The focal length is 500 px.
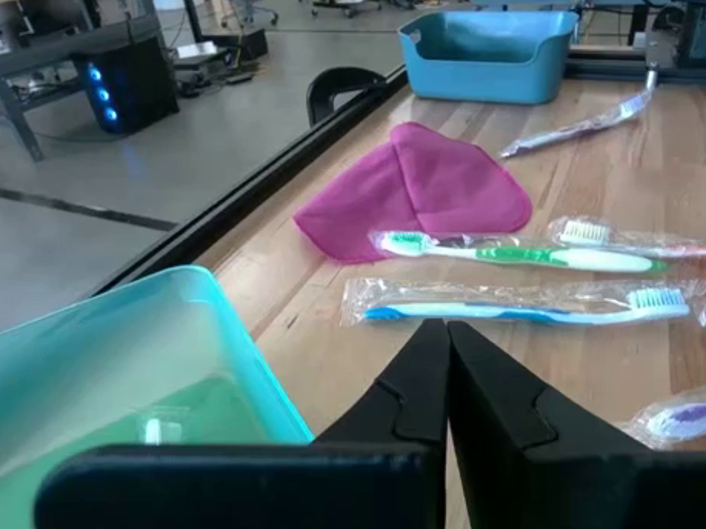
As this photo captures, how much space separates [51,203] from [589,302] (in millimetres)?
3024

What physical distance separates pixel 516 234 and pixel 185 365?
23.8 cm

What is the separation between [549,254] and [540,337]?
2.83 inches

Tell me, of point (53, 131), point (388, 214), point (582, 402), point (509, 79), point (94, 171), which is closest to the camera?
point (582, 402)

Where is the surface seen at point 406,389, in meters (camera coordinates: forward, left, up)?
(0.073, -0.008, -0.018)

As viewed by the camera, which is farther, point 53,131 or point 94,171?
point 53,131

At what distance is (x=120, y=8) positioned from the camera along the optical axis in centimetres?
379.7

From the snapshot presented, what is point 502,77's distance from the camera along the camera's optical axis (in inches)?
22.12

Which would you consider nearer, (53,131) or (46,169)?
(46,169)

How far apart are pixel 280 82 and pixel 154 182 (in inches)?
69.23

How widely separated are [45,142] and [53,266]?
1764 mm

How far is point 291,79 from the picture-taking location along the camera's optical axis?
4.20 metres

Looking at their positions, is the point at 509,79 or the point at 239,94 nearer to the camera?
the point at 509,79

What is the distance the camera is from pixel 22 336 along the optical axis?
22.9 cm

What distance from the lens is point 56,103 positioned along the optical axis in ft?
13.87

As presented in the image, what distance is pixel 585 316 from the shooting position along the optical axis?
0.27m

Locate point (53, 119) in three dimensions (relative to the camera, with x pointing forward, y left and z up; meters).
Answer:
(3.963, 2.247, 1.097)

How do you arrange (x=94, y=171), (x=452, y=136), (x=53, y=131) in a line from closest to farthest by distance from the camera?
1. (x=452, y=136)
2. (x=94, y=171)
3. (x=53, y=131)

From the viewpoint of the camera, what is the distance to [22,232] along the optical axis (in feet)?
8.33

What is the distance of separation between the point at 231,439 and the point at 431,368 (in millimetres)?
194

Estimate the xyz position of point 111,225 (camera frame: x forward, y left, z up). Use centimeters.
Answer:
(248.2, 114.0, 18.7)

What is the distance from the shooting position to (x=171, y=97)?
3.74 metres

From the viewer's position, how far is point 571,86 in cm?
61.1
